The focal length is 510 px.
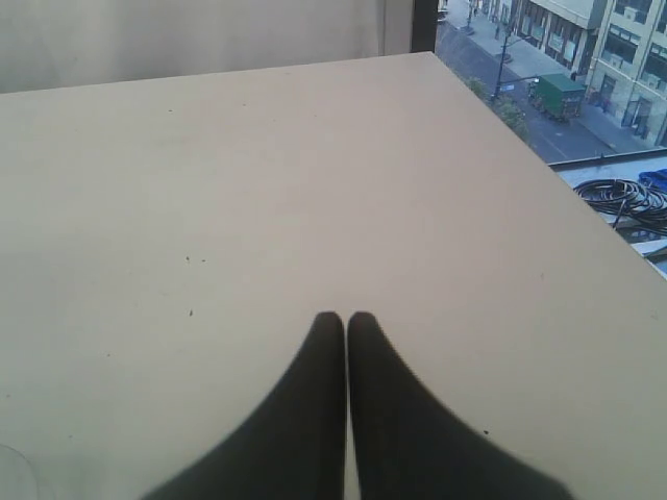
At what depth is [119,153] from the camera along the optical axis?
0.543 m

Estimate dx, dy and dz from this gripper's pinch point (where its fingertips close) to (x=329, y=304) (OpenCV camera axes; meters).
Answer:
(-0.003, 0.022, 0.248)

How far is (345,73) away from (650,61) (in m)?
1.477

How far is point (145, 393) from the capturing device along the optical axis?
31.0cm

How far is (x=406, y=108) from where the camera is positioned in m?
0.634

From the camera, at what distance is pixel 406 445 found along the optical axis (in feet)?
0.220

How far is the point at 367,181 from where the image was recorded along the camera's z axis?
499mm

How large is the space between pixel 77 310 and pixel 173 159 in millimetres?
213

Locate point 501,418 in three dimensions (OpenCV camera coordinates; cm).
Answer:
(9.7, 10.9, 29.6)

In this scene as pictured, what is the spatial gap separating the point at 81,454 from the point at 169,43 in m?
0.601

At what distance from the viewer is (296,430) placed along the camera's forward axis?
72 millimetres

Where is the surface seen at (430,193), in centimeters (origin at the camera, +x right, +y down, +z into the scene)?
(9.3, -3.2, 48.4)

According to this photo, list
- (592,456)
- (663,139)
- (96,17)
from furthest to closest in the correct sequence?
(663,139), (96,17), (592,456)

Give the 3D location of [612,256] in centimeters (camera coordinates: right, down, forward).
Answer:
(22.2, 2.3, 41.0)

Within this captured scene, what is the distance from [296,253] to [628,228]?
5.193ft

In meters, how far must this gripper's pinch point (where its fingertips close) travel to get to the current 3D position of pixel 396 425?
0.048

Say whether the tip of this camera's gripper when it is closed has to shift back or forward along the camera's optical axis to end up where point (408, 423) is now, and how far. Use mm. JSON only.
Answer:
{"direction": "back", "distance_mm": 47}

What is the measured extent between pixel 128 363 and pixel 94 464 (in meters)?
0.066

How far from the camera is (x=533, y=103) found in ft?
6.122

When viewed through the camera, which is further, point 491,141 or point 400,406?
point 491,141

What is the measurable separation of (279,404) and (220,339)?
27.5 centimetres

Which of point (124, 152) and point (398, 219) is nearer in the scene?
point (398, 219)

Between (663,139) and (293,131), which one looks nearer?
(293,131)

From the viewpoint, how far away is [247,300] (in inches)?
14.63

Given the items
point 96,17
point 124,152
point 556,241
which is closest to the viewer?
point 556,241

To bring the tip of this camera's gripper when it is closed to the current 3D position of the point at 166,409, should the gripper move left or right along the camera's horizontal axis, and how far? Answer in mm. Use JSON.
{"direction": "left", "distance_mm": 98}

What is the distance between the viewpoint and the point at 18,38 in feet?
2.231
